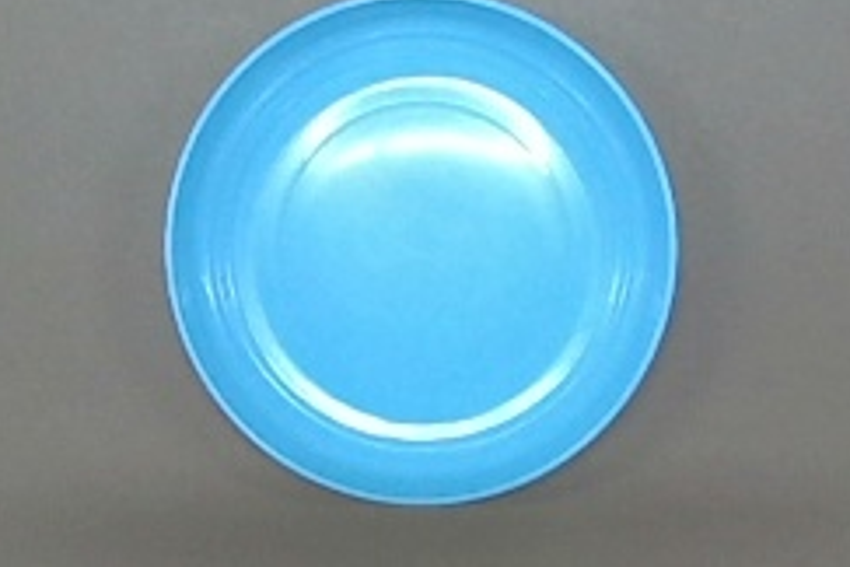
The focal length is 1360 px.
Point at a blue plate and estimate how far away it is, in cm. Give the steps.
Pixel: (418, 218)
Opposite edges: (166, 246), (676, 246)
Size in pixels = 676 - 166 = 510 px
Physical size ≈ 19.7 cm
Distance from the camera = focal length * physical size / size in pixels = 1360 * 19.7 / 510 = 52.5 cm
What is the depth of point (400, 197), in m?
0.537
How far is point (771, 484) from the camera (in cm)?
56.1
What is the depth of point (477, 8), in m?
0.511
